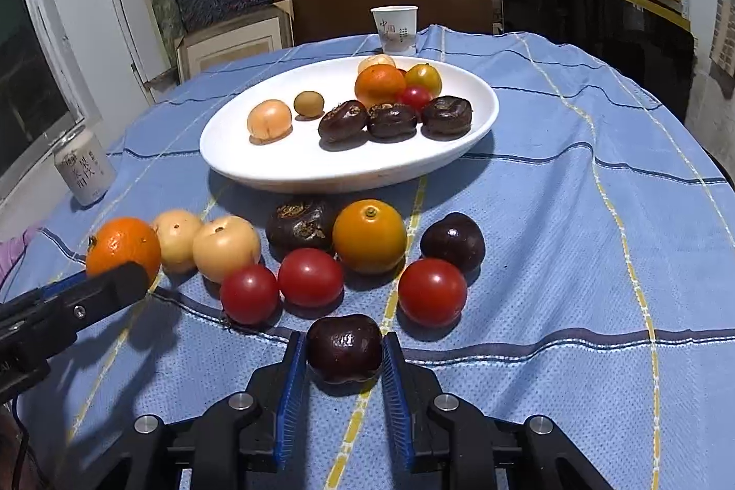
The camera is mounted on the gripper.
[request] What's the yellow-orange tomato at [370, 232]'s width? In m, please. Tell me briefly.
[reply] Something like 0.035 m.
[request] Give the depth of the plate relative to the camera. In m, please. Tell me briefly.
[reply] Somewhere near 0.234 m.
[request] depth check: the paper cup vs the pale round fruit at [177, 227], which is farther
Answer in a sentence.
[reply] It would be the paper cup.
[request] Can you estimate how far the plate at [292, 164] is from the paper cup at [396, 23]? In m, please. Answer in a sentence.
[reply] My estimate is 0.335 m.
